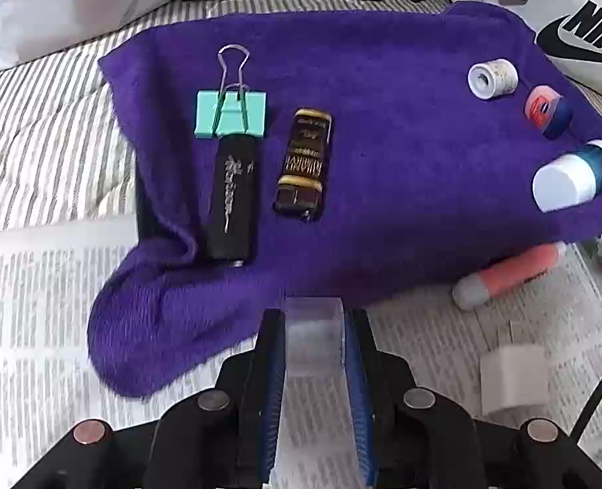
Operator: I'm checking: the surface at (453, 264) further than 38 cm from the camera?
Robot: no
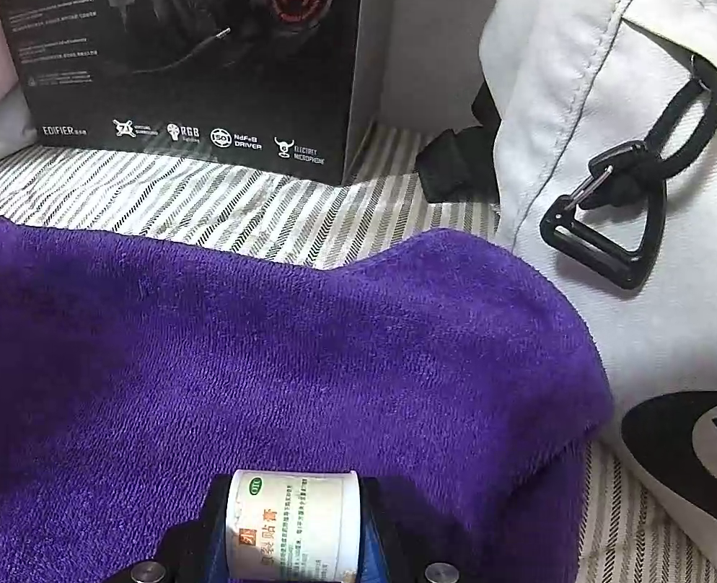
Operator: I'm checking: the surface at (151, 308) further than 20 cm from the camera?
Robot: no
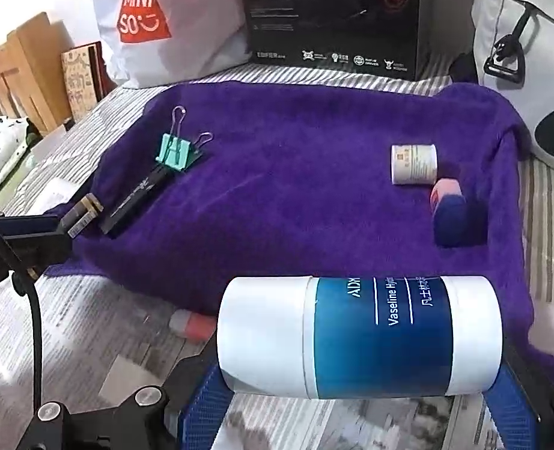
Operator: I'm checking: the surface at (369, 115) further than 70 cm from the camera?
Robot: no
